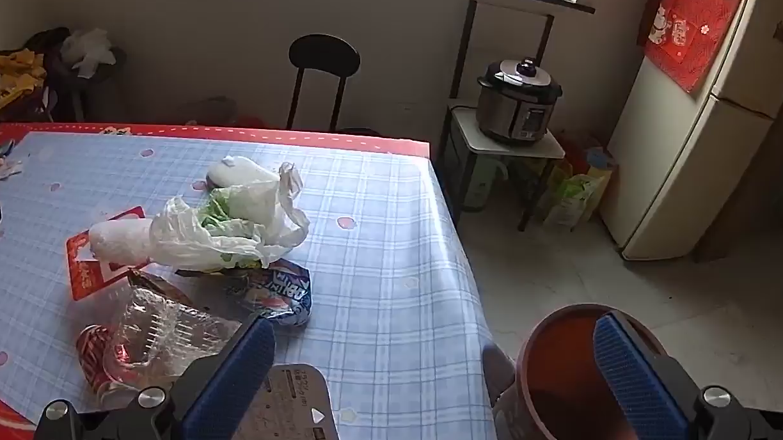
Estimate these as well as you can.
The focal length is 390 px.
If someone accidentally deleted half the image and the rice cooker survived, which half went, left or right?
Left.
If this photo were rotated 90 degrees counterclockwise, would the fridge at column 682, row 150 end up nearer the top or bottom?
Top.
